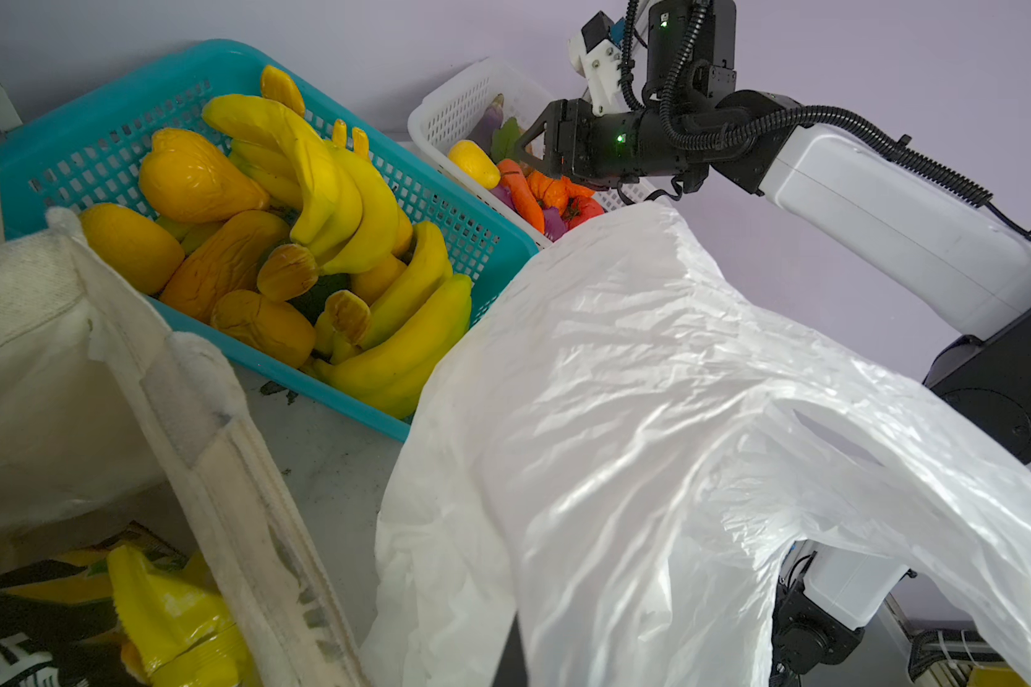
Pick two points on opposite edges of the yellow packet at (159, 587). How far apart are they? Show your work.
True size ~ 4.7 cm
Edges: (140, 552), (191, 646)
Apparent size = sqrt((191 - 140)**2 + (646 - 552)**2) = 107 px
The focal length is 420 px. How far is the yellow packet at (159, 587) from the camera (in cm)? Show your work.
Distance from the camera = focal length * true size / apparent size = 420 * 4.7 / 107 = 18.4 cm
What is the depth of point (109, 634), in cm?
21.4
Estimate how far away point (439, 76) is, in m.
0.570
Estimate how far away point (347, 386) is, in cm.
34.2
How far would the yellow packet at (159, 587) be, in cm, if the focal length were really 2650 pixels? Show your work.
Distance from the camera = focal length * true size / apparent size = 2650 * 4.7 / 107 = 116.4 cm
